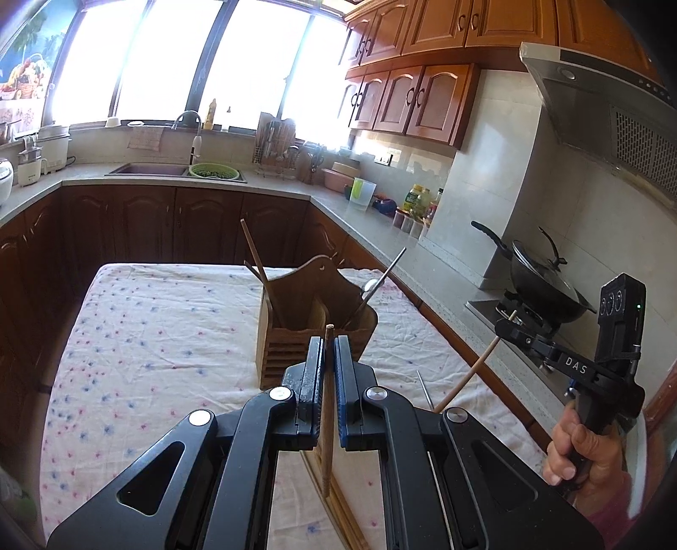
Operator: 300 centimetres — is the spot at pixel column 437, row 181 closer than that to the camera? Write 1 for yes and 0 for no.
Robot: 1
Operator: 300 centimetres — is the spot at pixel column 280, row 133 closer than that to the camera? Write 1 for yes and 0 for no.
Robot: 1
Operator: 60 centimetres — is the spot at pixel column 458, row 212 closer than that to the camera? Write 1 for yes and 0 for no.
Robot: 0
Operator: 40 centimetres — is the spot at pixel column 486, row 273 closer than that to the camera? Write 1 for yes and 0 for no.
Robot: 0
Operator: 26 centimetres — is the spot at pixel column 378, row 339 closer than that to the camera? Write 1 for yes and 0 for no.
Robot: 0
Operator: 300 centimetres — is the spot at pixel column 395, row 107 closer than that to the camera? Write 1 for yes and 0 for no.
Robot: 1
